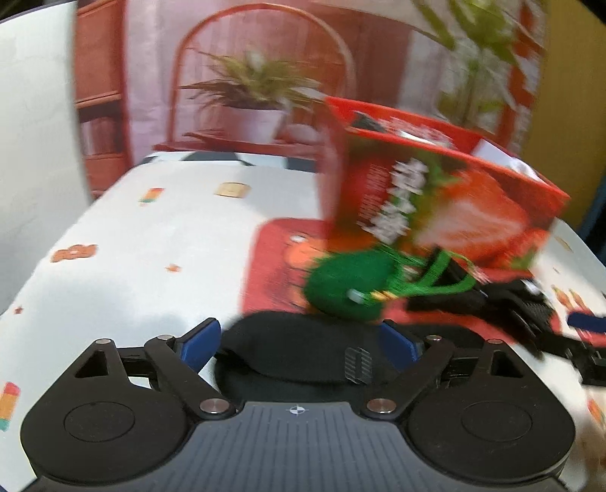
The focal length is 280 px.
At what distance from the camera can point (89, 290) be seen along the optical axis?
0.207m

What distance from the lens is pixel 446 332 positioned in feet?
0.668

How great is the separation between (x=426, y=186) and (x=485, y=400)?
21.8cm

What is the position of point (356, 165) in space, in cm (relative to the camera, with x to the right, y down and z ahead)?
(4.8, -7.3, 22.5)

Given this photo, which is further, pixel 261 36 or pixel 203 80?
pixel 203 80

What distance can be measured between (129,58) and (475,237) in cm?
78.4

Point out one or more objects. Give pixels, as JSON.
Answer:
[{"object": "black band", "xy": [303, 352]}]

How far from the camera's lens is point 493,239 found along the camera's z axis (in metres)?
0.269

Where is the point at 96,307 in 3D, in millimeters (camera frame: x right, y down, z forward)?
(-177, 49, 194)

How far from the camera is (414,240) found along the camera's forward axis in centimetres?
27.2

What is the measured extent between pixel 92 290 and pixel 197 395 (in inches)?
8.72

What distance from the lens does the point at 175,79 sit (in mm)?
516

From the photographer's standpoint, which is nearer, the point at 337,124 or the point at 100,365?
the point at 100,365

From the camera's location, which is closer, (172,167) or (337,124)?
(337,124)

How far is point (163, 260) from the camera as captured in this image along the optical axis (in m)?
0.252

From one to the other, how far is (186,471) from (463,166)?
278 mm

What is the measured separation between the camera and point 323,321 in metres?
0.203

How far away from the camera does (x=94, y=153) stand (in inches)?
24.15
